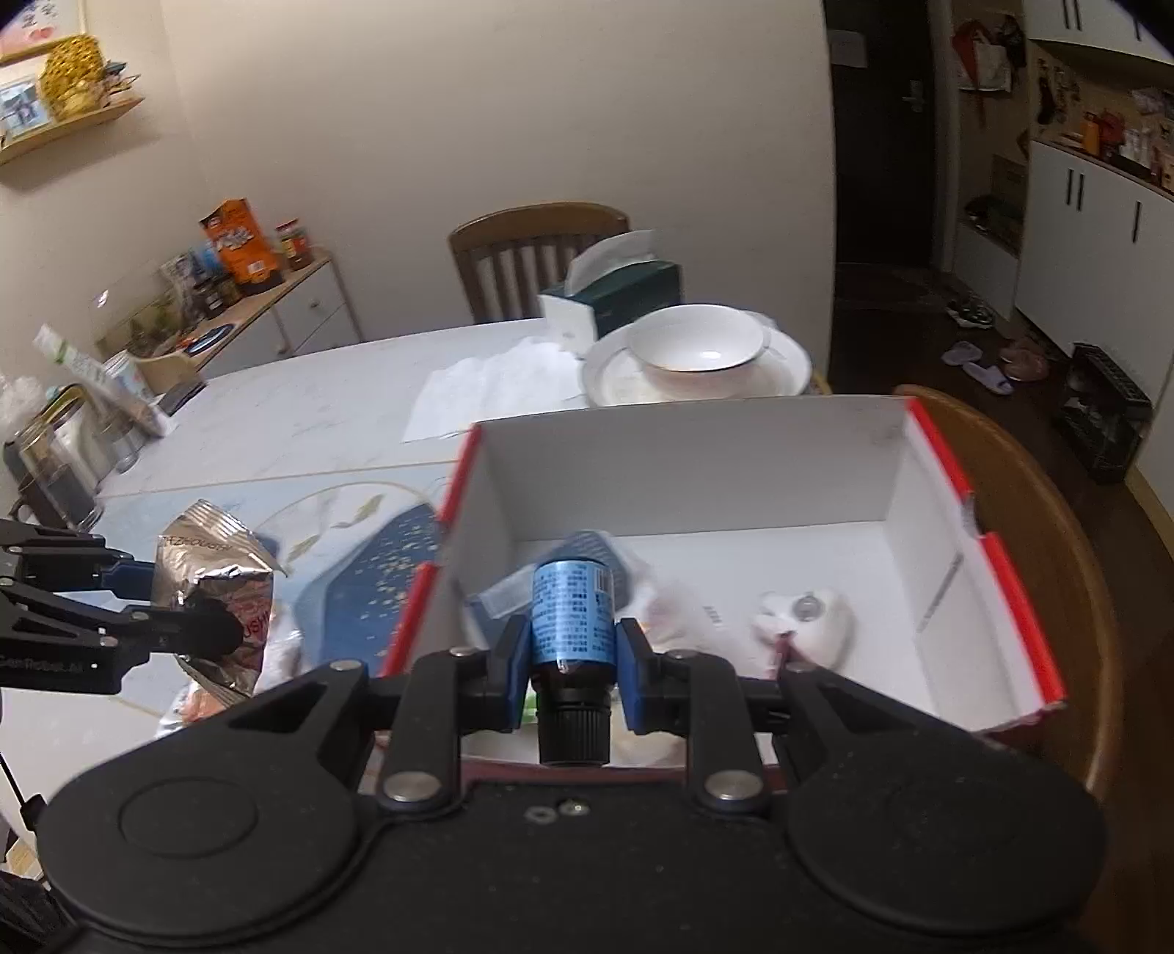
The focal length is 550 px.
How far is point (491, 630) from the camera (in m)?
0.28
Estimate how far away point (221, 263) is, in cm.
112.4
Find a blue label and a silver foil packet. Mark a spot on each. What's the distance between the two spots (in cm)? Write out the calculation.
Blue label: pixel (572, 624), depth ≈ 13.8 cm
Silver foil packet: pixel (205, 555), depth ≈ 19.1 cm
Gap in the image plane ≈ 15.4 cm
Depth gap = 19.1 - 13.8 = 5.3 cm
Total distance = √(gap in the image plane² + depth gap²) = √(15.4² + 5.3²) = 16.3 cm
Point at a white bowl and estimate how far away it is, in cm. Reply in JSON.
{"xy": [690, 349], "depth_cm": 45.4}
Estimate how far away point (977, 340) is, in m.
1.87
